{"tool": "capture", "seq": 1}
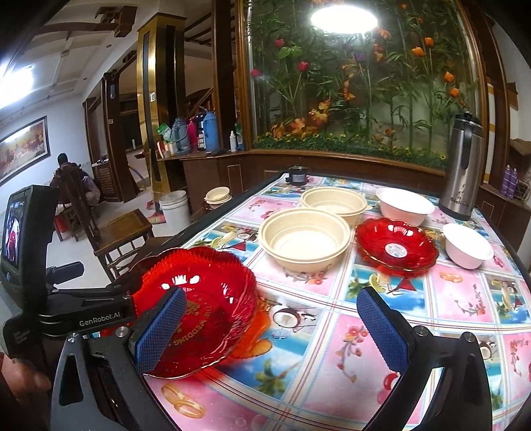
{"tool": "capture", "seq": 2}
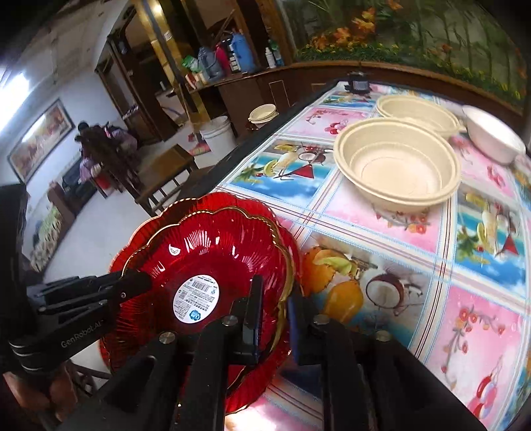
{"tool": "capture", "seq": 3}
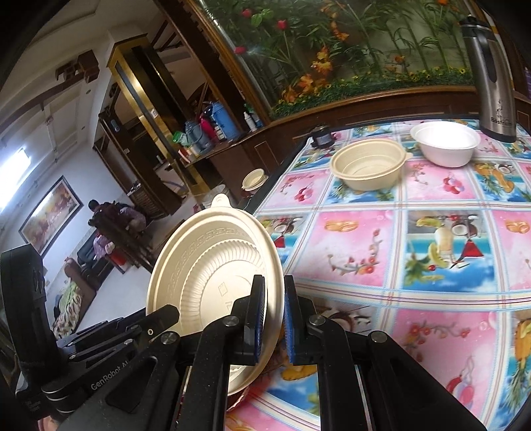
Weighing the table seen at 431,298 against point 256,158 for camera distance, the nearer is the table seen at 431,298.
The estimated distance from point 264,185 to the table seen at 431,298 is 46.0 cm.
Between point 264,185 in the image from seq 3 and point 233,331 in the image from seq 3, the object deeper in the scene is point 264,185 in the image from seq 3.
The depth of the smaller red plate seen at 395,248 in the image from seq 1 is 32.1 cm.
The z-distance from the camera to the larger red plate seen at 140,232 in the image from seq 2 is 18.5 cm.
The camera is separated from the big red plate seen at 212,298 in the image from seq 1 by 25.8 cm.
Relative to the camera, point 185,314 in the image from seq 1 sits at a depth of 23.0 cm.
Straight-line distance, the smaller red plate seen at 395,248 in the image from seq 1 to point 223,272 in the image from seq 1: 29.8 cm.
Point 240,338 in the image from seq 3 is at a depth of 7.3 cm.
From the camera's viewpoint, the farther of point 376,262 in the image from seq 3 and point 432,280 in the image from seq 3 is point 376,262 in the image from seq 3.
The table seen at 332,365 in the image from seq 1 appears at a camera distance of 16.7 cm.
